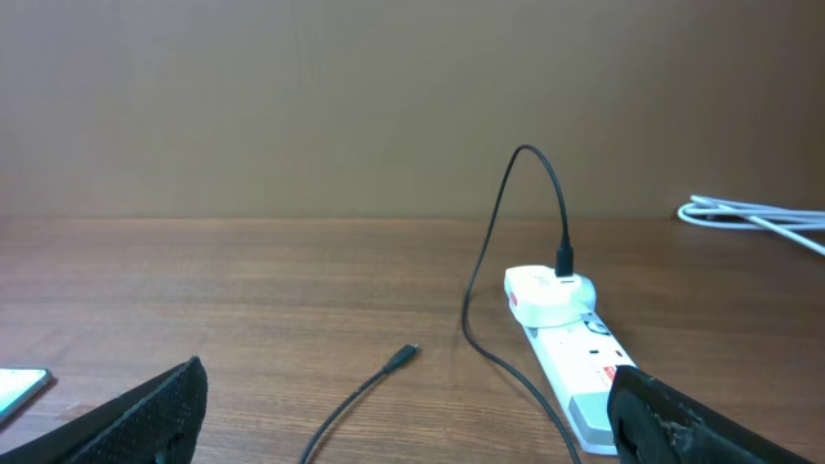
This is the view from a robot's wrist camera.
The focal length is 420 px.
> Is the phone to your left, gripper-wise? Write 1 for yes and 0 for no.
1
> From the tips of the fingers, how far forward along the approach axis is the phone? Roughly is fine.
0.19 meters
